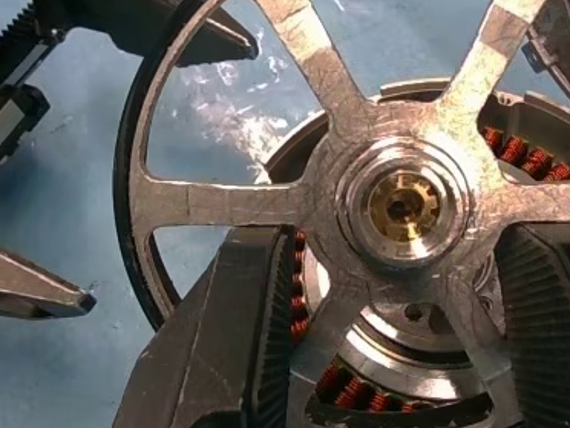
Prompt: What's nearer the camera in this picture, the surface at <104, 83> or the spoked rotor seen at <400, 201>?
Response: The spoked rotor seen at <400, 201>

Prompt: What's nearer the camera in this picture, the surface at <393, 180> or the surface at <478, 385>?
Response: The surface at <393, 180>

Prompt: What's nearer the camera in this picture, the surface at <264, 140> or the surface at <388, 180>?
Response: The surface at <388, 180>

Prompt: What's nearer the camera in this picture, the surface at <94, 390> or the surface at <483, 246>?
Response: The surface at <483, 246>

